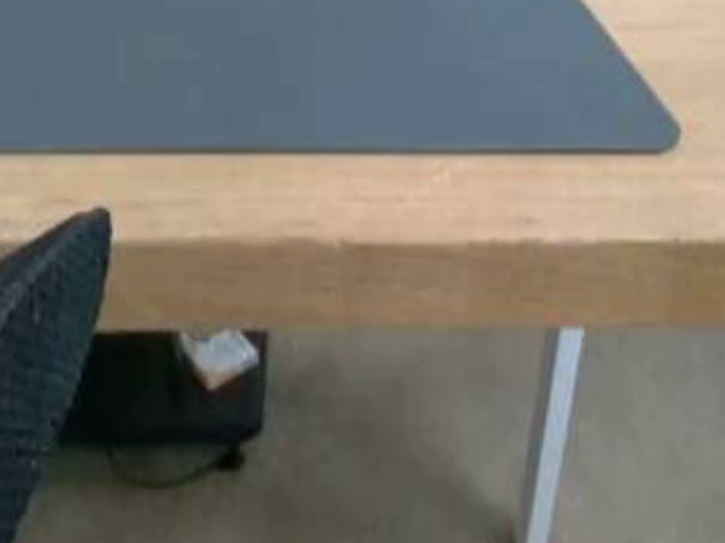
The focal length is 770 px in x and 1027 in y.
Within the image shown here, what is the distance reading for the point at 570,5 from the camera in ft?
0.968

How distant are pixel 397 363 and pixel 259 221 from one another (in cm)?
119.7

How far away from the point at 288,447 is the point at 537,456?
41.7 cm

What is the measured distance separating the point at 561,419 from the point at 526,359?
46.6 cm

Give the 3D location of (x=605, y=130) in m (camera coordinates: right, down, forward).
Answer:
(0.069, -0.030, 0.216)

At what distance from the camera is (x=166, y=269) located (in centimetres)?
17.8

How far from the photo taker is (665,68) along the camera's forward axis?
9.89 inches

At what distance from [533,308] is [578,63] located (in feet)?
0.305

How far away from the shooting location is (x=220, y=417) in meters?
1.150

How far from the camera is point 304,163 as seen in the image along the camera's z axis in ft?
0.663

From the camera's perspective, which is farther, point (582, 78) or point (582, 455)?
point (582, 455)

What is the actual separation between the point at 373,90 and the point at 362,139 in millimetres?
29

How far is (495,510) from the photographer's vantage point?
1137 mm

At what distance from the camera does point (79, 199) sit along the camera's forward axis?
0.615 feet

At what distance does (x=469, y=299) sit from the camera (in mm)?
183

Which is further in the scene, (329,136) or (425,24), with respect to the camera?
(425,24)

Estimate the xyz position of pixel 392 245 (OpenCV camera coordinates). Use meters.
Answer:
(0.007, -0.005, 0.176)

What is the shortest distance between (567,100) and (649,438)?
43.45 inches

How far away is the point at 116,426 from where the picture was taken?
3.708 ft

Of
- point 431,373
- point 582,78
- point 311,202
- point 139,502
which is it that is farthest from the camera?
point 431,373

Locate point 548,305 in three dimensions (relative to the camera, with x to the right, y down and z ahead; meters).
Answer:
(0.045, 0.006, 0.185)

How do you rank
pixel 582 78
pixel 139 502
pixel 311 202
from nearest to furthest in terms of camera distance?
pixel 311 202 → pixel 582 78 → pixel 139 502
